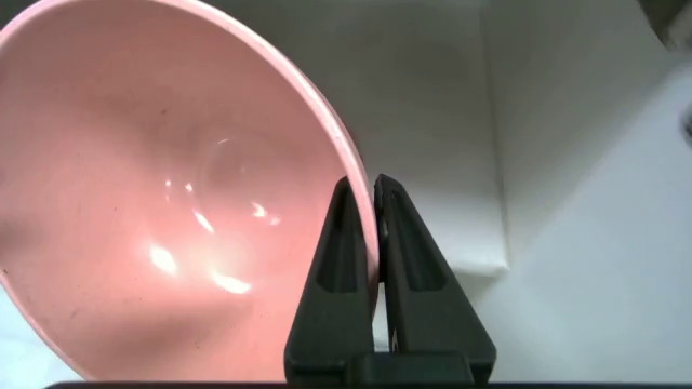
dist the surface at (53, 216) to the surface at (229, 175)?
Roughly 7.0 centimetres in a straight line.
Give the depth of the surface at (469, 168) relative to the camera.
Roughly 35.7 centimetres.
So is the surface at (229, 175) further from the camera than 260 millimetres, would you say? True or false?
False
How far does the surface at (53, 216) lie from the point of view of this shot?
Close to 14.1 centimetres.
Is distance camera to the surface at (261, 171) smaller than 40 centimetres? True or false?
True
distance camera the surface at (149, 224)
Approximately 16.2 centimetres.
